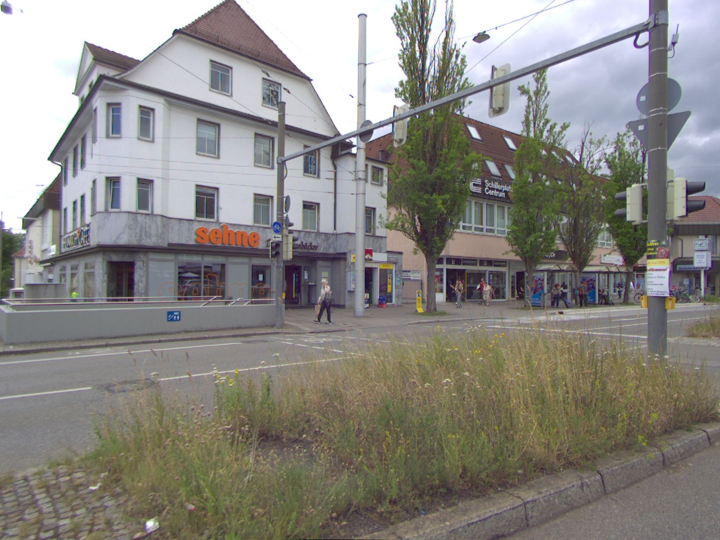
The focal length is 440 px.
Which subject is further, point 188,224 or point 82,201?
point 82,201

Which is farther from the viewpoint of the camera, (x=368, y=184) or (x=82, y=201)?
(x=368, y=184)

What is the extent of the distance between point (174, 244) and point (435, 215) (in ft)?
40.3

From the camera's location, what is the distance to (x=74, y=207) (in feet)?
78.0

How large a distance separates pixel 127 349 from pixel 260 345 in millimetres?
2923

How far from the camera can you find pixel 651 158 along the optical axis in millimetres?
7283

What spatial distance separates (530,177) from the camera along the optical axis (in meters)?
27.2

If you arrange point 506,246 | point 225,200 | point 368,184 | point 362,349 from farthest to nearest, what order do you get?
point 506,246, point 368,184, point 225,200, point 362,349

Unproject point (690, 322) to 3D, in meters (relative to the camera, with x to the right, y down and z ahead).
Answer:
(8.66, 1.34, 12.04)

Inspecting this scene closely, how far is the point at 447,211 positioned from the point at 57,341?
56.5 ft

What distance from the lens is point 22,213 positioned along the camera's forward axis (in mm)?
35945

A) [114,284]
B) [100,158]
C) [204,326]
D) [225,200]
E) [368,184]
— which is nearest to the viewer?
[204,326]

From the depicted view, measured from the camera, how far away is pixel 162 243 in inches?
738

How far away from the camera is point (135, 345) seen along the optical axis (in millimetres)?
10656

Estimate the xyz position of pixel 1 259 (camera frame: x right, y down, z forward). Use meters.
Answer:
(-61.57, -1.70, 73.46)

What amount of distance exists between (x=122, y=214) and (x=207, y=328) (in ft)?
24.5

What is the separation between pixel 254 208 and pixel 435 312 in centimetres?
1048

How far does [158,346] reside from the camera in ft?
33.5

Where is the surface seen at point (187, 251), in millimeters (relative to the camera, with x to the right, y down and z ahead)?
(-7822, -816, 19743)

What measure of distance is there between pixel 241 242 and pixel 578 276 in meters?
23.7

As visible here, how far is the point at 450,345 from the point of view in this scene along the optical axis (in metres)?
4.50

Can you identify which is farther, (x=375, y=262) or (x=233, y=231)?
(x=375, y=262)

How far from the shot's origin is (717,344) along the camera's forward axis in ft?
33.1
